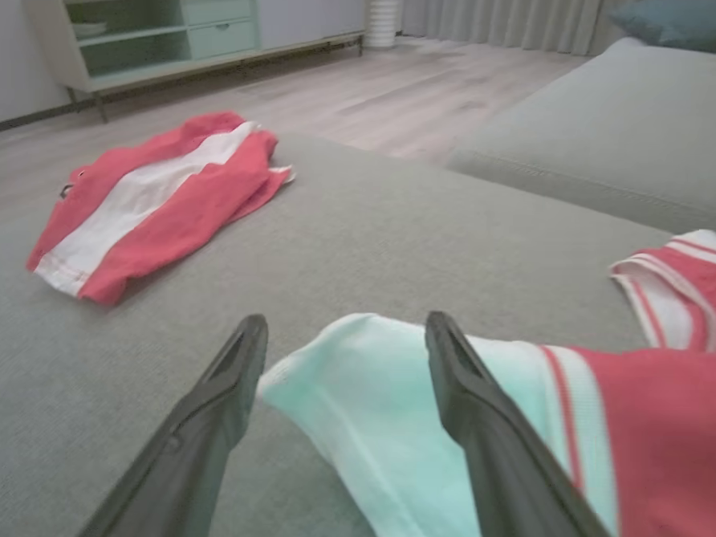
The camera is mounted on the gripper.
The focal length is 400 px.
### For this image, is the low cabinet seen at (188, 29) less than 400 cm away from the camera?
yes

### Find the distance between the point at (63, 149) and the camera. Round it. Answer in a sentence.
It's 155 cm away.

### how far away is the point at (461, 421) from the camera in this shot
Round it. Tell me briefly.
About 8 cm.

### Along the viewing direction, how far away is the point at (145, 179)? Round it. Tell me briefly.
31 cm from the camera.

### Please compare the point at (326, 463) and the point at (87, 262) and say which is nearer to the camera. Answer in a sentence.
That's the point at (326, 463).

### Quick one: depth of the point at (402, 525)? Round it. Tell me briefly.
Close to 14 cm.

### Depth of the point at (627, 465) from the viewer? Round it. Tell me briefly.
Approximately 12 cm.

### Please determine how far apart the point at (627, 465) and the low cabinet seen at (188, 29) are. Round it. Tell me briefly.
Just about 239 cm.

